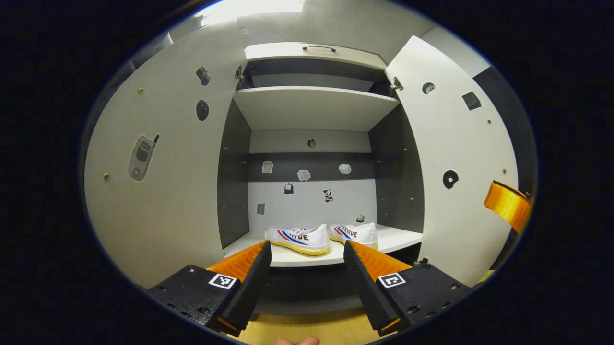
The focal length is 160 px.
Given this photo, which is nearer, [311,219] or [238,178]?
[238,178]

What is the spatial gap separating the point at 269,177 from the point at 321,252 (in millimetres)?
358

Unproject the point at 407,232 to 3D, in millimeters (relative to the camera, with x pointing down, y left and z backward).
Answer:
(177, -274, -320)

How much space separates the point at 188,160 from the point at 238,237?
0.326 meters

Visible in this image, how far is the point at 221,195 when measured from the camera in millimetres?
309

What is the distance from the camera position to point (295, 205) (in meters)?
0.529

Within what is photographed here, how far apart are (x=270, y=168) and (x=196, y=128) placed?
37.6 cm

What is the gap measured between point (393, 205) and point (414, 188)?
0.407 feet

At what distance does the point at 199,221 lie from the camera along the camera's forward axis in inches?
6.82

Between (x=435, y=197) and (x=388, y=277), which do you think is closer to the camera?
(x=388, y=277)

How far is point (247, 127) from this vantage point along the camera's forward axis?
500 mm

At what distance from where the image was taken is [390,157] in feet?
1.436

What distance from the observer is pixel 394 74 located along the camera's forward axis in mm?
314

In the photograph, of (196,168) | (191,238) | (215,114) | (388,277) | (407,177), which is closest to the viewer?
(388,277)

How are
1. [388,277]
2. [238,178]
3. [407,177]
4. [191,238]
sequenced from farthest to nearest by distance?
[238,178]
[407,177]
[191,238]
[388,277]

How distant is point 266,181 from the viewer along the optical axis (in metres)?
0.534

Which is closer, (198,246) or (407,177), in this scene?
(198,246)

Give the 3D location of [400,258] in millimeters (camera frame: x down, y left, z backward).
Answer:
(271, -267, -312)

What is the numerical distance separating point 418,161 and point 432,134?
0.089 m

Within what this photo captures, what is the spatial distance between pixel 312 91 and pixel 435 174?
14.37 inches

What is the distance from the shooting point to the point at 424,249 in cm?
22.7

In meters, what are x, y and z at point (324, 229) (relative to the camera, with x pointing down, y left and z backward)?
(0.119, -0.034, -0.274)

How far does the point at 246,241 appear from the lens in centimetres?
36.5
